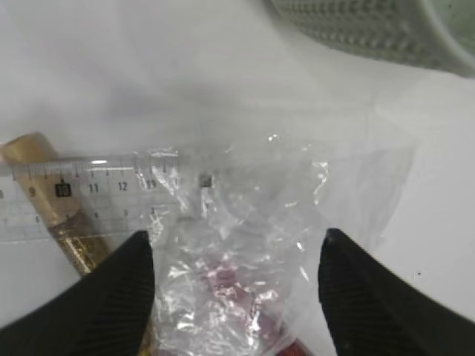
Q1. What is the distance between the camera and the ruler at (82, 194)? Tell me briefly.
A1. I'd estimate 132 millimeters.

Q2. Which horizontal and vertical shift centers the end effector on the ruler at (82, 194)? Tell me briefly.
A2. The move is 55 millimeters to the left and 9 millimeters up.

